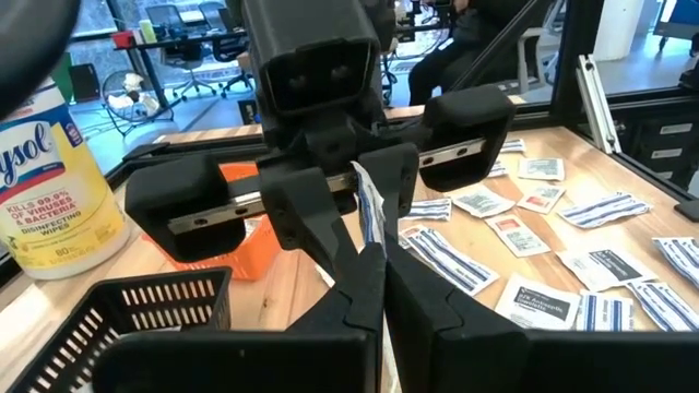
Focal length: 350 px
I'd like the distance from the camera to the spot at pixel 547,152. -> It's 49.6 centimetres away.
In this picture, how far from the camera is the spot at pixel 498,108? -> Looks like 17.4 centimetres.
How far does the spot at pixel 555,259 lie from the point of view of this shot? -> Roughly 31.7 centimetres.
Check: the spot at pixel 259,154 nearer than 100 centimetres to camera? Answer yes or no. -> yes
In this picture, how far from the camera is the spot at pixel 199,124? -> Roughly 324.0 centimetres.
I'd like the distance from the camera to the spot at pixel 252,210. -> The camera is 17.5 centimetres from the spot at pixel 252,210.
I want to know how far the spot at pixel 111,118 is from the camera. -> Maybe 355.2 centimetres.
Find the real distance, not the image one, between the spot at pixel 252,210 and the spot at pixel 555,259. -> Around 27.7 centimetres.
